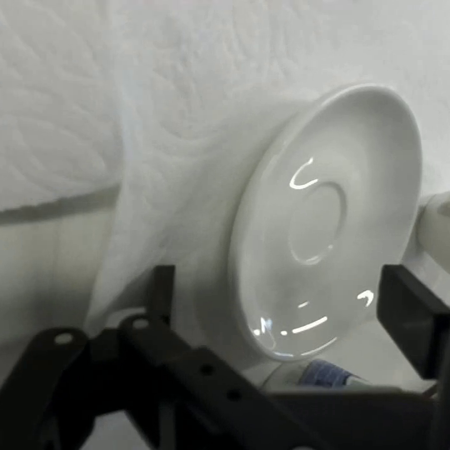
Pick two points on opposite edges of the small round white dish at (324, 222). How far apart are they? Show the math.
True size ≈ 11.1 cm
Opposite edges: (249, 339), (401, 98)
Size in the image = √((401 − 249)² + (339 − 98)²) = 285 px
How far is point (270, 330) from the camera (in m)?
0.192
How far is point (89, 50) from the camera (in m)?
0.117
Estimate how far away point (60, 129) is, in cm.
11.8
